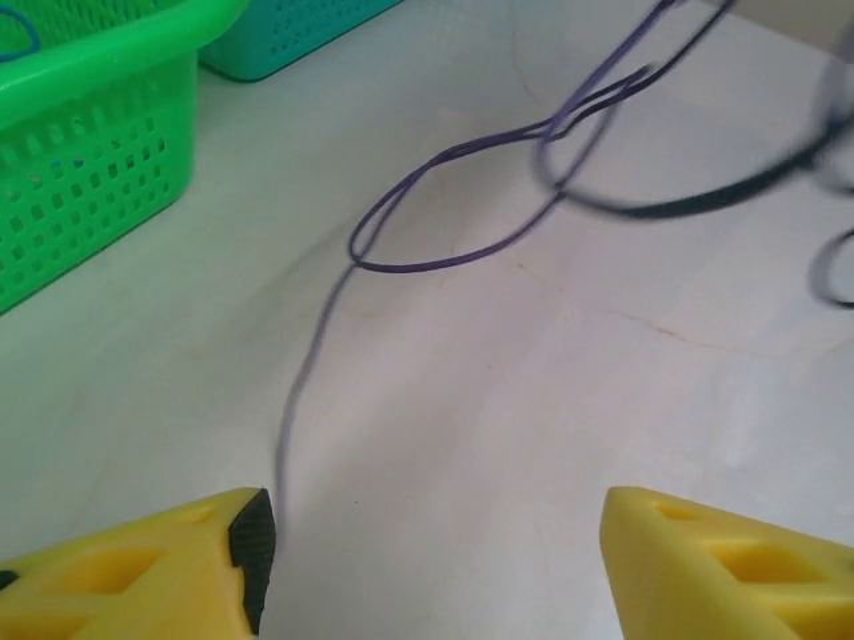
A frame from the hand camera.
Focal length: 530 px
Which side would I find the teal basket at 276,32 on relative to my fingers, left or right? left
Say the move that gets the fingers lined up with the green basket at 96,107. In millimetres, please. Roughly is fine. left 105 mm / up 61 mm
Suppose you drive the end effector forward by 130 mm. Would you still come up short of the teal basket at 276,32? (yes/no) yes
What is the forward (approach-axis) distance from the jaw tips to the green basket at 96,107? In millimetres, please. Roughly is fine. 104 mm
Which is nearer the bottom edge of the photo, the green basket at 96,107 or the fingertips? the fingertips
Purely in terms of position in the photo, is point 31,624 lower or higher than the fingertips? lower
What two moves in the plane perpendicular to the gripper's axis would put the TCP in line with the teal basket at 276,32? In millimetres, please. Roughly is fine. left 87 mm / up 90 mm
